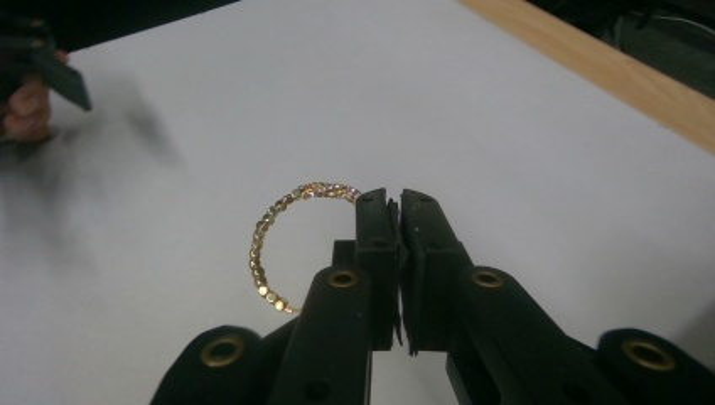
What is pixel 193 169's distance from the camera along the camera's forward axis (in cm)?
28.7

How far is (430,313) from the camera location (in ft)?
0.257

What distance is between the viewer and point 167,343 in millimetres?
213

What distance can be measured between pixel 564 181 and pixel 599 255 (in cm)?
6.1

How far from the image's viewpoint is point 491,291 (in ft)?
0.223

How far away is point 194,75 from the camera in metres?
0.354

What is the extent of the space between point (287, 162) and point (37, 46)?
171mm

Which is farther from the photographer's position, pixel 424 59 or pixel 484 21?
pixel 484 21

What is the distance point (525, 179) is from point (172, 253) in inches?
10.07

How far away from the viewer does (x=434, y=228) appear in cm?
8.5

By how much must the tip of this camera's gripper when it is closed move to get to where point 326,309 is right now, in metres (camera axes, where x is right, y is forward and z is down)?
(-0.014, -0.048, 0.012)

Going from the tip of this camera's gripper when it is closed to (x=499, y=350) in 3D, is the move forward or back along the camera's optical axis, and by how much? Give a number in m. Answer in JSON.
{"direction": "back", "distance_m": 0.057}

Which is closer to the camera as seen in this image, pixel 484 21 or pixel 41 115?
pixel 41 115

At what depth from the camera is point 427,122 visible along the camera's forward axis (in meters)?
0.310

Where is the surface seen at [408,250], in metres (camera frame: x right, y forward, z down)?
(0.012, 0.085, 0.011)

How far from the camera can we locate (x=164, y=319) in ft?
0.723

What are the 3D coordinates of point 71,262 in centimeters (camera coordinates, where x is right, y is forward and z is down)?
(-19.1, 24.4, 4.0)

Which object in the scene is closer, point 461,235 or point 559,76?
point 461,235

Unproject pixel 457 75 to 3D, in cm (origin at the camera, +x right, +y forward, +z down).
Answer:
(9.5, 34.4, -11.9)

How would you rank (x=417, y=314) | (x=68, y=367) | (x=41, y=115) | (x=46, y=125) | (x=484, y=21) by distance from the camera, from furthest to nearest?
(x=484, y=21) → (x=46, y=125) → (x=41, y=115) → (x=68, y=367) → (x=417, y=314)

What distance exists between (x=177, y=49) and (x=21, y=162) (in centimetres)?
17.5

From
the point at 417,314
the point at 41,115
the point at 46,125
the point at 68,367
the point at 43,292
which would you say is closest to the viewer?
the point at 417,314

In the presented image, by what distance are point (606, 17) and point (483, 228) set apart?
1600mm

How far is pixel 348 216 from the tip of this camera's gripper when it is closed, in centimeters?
14.7

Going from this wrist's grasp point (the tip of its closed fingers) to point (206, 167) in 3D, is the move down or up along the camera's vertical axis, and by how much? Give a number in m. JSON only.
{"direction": "up", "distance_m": 0.033}

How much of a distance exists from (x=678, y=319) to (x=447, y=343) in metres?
0.215

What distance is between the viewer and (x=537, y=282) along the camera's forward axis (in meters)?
0.227
